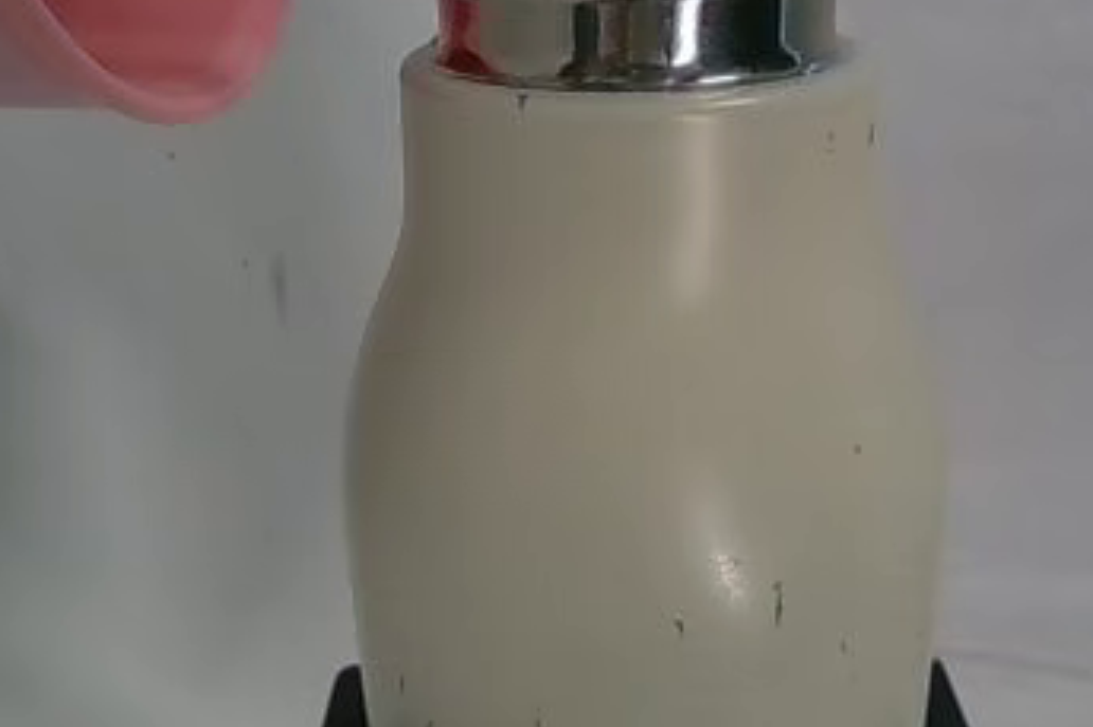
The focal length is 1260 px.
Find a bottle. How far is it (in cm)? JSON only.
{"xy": [649, 458], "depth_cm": 11.5}
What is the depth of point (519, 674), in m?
0.124
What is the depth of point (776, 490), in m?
0.118
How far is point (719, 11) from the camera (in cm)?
11.1
